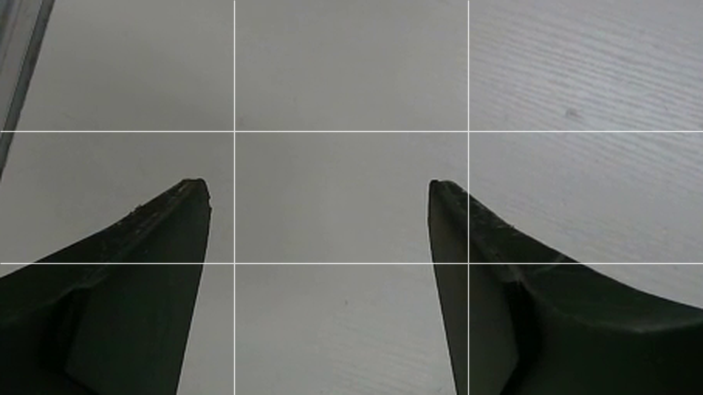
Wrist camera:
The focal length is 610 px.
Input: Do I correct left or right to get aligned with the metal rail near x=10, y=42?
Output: left
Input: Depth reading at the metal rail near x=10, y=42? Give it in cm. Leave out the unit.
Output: 29.9
